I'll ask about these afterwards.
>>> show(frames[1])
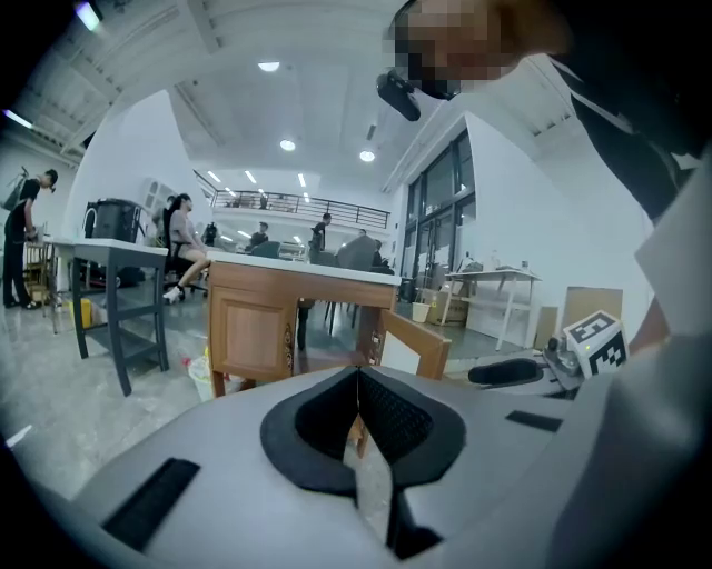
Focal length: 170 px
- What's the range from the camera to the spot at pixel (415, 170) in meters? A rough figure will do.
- Approximately 5.1 m.
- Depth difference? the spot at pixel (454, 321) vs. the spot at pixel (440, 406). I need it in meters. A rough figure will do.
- Approximately 2.3 m.
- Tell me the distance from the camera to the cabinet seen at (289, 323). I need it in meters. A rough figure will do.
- Approximately 0.5 m.
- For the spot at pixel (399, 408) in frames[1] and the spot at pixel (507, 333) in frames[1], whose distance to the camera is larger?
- The spot at pixel (507, 333) in frames[1].
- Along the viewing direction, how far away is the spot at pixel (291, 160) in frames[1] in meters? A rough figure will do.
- Approximately 5.5 m.
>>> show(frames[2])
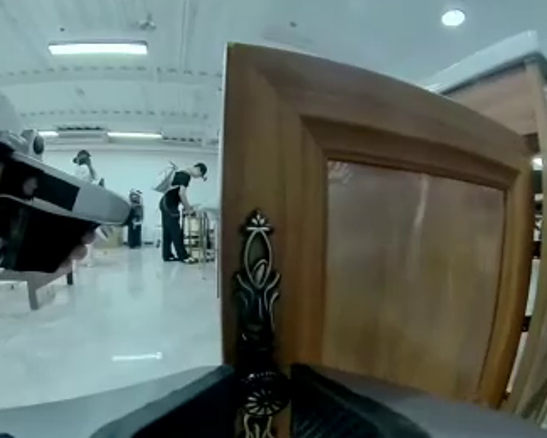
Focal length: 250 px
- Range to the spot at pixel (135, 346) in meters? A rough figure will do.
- Approximately 1.1 m.
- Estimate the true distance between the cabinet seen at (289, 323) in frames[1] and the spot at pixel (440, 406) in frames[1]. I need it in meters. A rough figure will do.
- Approximately 0.5 m.
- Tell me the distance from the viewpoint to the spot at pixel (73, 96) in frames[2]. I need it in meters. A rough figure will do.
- Approximately 3.6 m.
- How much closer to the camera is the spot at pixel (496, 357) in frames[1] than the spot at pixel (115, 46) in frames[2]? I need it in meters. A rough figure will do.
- 1.2 m.
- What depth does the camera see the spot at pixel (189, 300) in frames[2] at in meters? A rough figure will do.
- Approximately 1.8 m.
